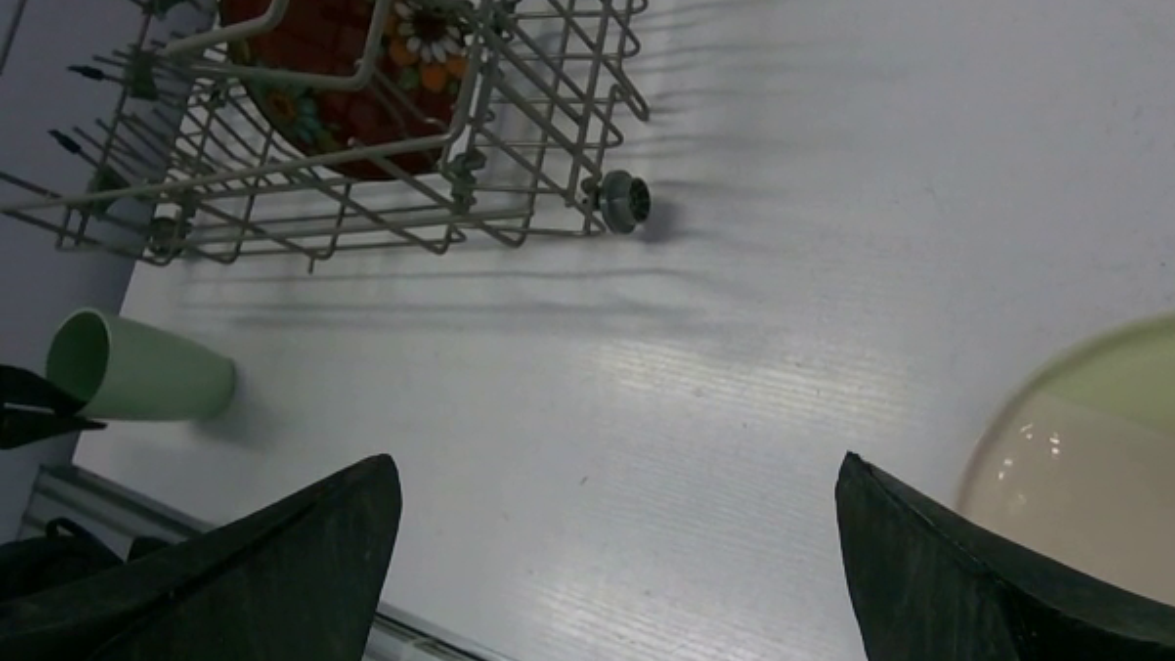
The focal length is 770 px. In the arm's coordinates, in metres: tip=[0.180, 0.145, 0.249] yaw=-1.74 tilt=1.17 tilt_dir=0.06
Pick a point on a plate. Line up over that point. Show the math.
Plate: pixel (1109, 468)
Spot straight below the gripper: (885, 531)
Gap right in the image ≈ 0.094 m
Gap up in the image ≈ 0.024 m
Image right, in the arm's axes = (cos(yaw), sin(yaw)) = (cos(-1.74), sin(-1.74)) = (-0.168, -0.986)
Image up, in the arm's axes = (-sin(yaw), cos(yaw)) = (0.986, -0.168)
Move = gap right * image right + gap up * image up = 0.094 * (-0.168, -0.986) + 0.024 * (0.986, -0.168) = (0.008, -0.097) m
Target = tip + move = (0.180, 0.145) + (0.008, -0.097) = (0.188, 0.048) m
Length of the move = sqrt(0.008^2 + (-0.097)^2) = 0.097 m
Already lined up (within 0.02 m)? 0.097 >= 0.02, so no
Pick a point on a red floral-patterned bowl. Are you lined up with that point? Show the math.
Red floral-patterned bowl: pixel (319, 38)
Spot straight below the gripper: (885, 531)
Gap right in the image ≈ -0.264 m
Gap up in the image ≈ 0.273 m
Image right, in the arm's axes = (cos(yaw), sin(yaw)) = (cos(-1.74), sin(-1.74)) = (-0.168, -0.986)
Image up, in the arm's axes = (-sin(yaw), cos(yaw)) = (0.986, -0.168)
Move = gap right * image right + gap up * image up = -0.264 * (-0.168, -0.986) + 0.273 * (0.986, -0.168) = (0.314, 0.214) m
Target = tip + move = (0.180, 0.145) + (0.314, 0.214) = (0.494, 0.359) m
Length of the move = sqrt(0.314^2 + 0.214^2) = 0.380 m
Lined up (within 0.02 m)? 0.380 >= 0.02, so no
